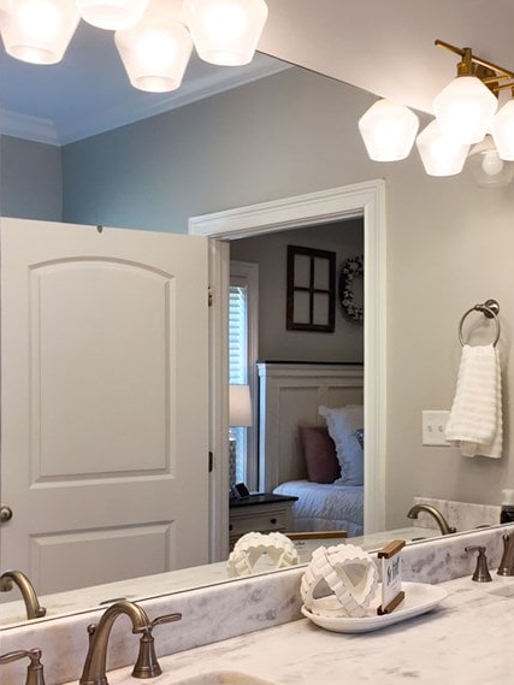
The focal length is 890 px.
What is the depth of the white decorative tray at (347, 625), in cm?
175.1
